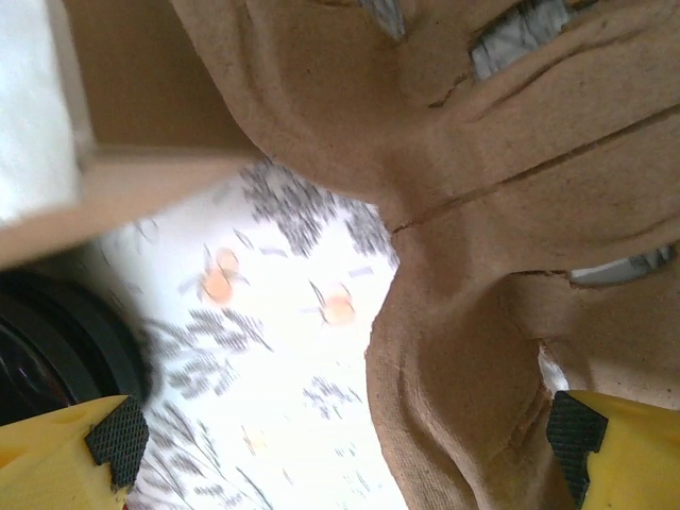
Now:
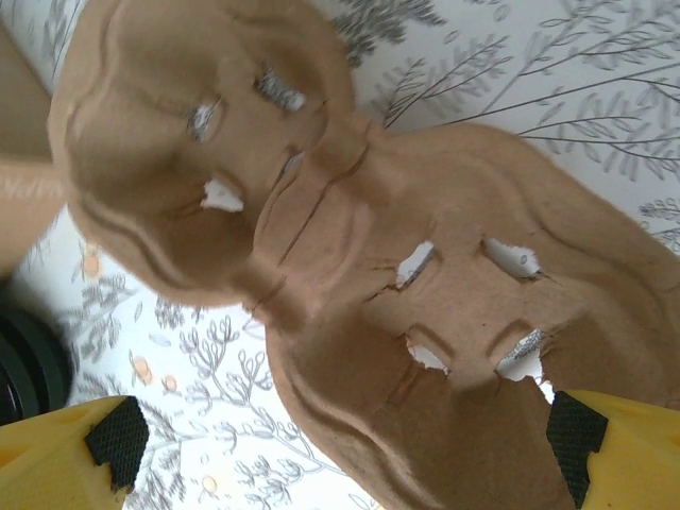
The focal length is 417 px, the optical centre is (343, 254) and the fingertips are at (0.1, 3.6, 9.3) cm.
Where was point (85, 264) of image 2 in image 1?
[208, 281]
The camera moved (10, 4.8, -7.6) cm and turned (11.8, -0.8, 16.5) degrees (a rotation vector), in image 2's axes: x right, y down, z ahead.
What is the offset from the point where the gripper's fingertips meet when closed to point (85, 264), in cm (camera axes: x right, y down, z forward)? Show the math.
Match in image 1: (208, 281)
Lens distortion: small
With the camera's turn undone = (208, 281) rotated by (-11.8, 0.8, -16.5) degrees = (235, 407)
Shift in x = 235 − 85 = 150 px
Pixels from centre = 235 − 343 = -108 px
Depth = (focal length × move right − pixels from centre × move ahead) / shift = (417 × 10 − (-108) × (-7.6)) / 150 = (4170 − 820.8) / 150 = 3349.2 / 150 = 22.3 cm
Right of the camera ≈ -14.0 cm
Down from the camera ≈ 0.5 cm
Offset = (right, down, depth) − fingertips = (-14.0, 0.5, 22.3) − (0.1, 3.6, 9.3) = (-14.1, -3.1, 13.0) cm
Would the fingertips close on that exact spot? no
